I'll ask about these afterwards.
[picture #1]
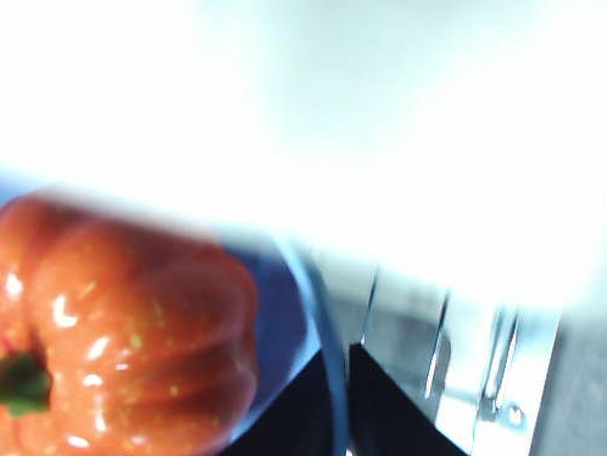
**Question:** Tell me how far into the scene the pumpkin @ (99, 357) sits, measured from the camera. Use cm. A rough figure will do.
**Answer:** approx. 9 cm

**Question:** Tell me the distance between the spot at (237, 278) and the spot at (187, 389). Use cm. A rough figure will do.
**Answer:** approx. 2 cm

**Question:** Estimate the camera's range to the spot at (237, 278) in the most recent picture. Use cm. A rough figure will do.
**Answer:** approx. 10 cm

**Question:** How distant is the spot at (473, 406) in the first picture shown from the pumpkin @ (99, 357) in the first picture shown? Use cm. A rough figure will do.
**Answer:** approx. 15 cm

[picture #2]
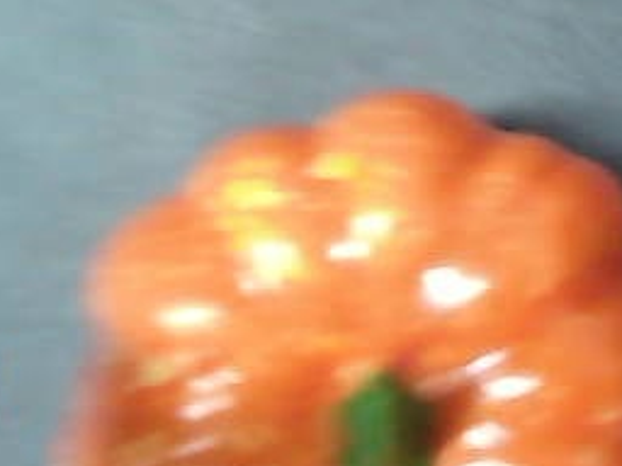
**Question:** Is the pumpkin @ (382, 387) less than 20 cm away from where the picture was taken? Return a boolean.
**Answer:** true

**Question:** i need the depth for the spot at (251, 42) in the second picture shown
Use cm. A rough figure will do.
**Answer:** approx. 19 cm

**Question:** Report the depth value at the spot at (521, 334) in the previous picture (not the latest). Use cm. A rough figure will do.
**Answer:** approx. 20 cm

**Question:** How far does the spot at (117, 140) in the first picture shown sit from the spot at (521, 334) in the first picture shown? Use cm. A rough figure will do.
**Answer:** approx. 16 cm

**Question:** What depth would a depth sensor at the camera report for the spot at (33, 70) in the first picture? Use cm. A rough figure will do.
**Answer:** approx. 22 cm

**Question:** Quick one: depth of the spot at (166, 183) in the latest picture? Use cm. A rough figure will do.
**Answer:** approx. 19 cm

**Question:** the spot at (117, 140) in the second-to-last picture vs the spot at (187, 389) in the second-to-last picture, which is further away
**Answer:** the spot at (117, 140) in the second-to-last picture

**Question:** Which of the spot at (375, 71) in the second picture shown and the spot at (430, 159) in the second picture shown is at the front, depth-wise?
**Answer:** the spot at (430, 159) in the second picture shown

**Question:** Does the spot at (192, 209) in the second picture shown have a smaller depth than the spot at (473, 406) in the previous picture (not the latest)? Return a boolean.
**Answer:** true

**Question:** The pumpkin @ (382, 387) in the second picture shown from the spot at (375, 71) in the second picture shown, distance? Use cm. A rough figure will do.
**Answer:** approx. 7 cm

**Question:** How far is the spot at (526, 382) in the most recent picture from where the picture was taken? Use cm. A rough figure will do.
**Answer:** approx. 13 cm

